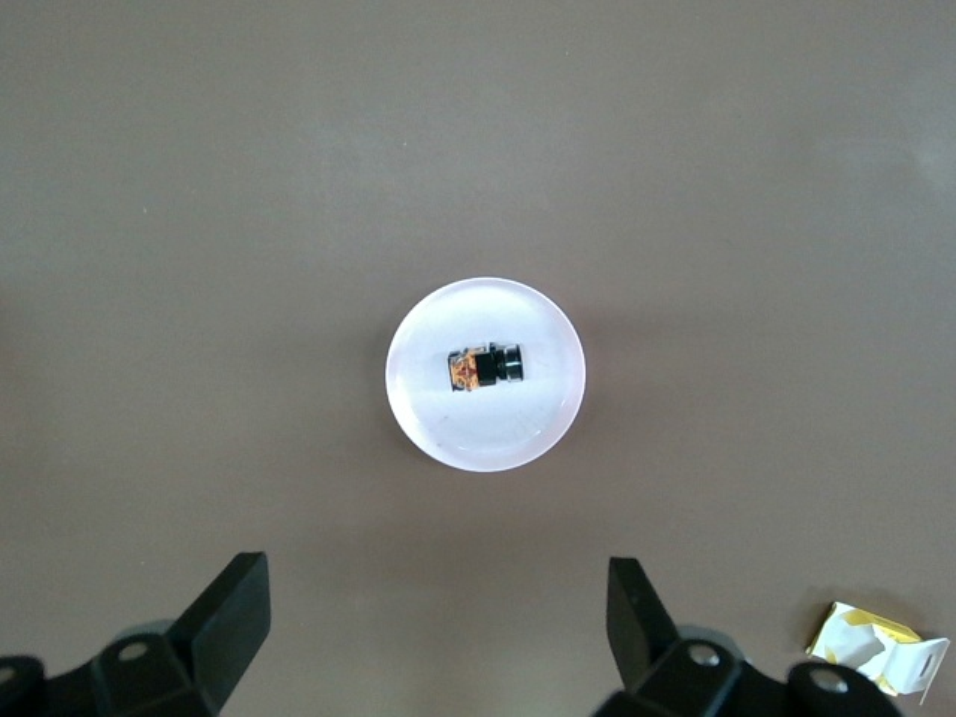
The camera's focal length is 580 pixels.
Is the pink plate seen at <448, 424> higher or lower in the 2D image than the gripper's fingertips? higher
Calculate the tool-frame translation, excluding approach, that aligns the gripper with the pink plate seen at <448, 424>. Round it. 1 inch left, 2 inches down
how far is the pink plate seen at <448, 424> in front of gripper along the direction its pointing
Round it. 15 inches
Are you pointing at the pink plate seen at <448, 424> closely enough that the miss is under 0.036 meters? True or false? false
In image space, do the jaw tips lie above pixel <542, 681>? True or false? true
